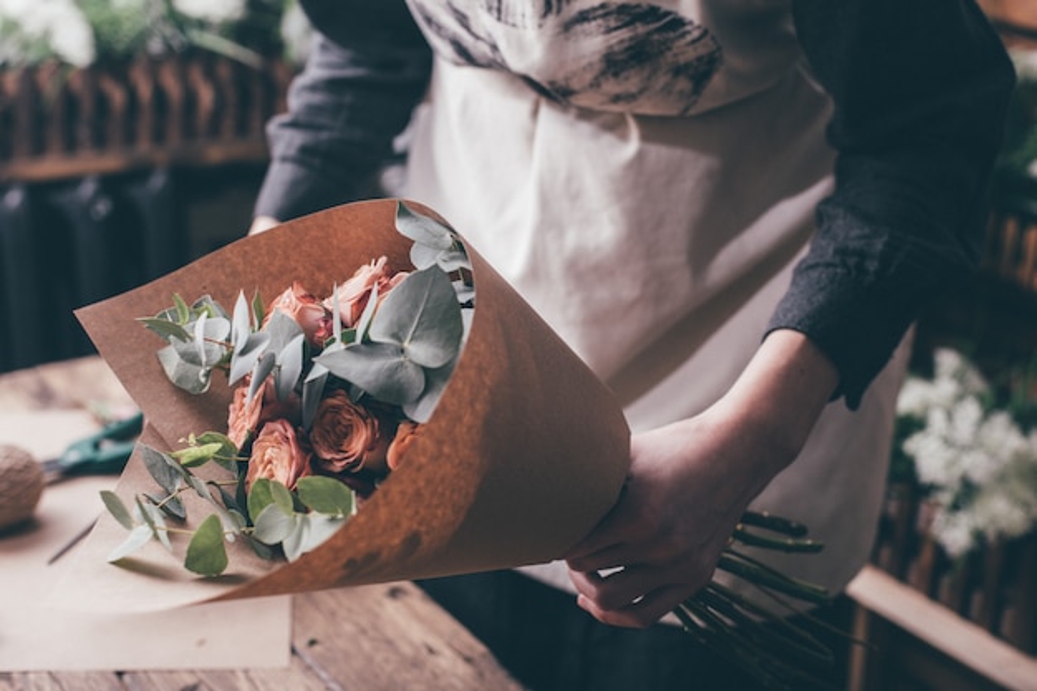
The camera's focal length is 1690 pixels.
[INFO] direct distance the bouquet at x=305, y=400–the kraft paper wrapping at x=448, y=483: 5.0 in.
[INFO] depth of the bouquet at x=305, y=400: 40.0 in.
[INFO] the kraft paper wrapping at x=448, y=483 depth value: 36.8 in.
